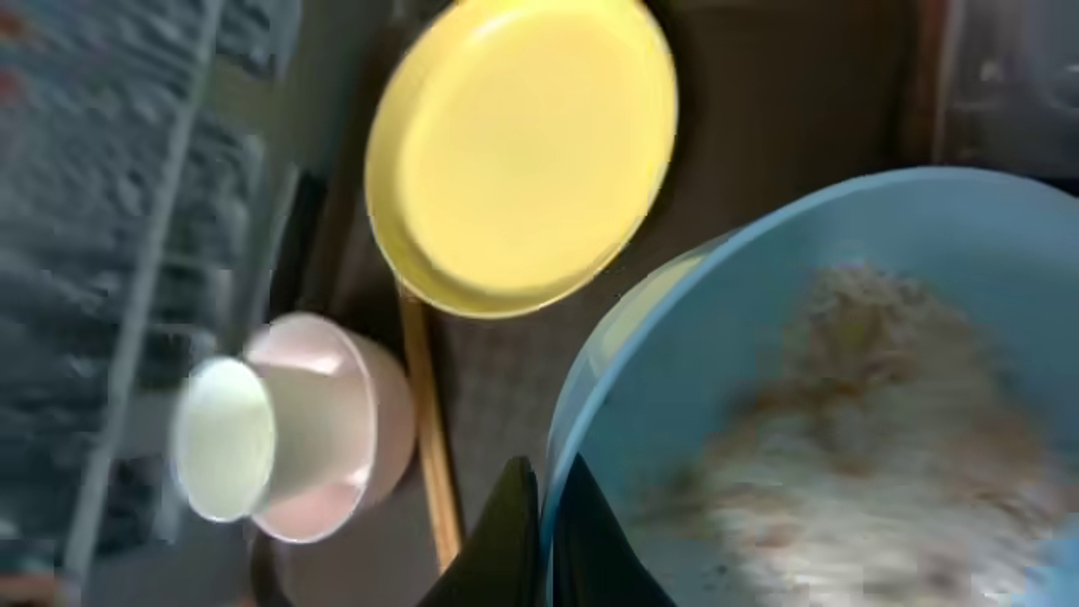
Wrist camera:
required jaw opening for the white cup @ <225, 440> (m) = 0.06
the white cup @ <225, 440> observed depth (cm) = 26
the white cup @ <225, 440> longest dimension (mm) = 99
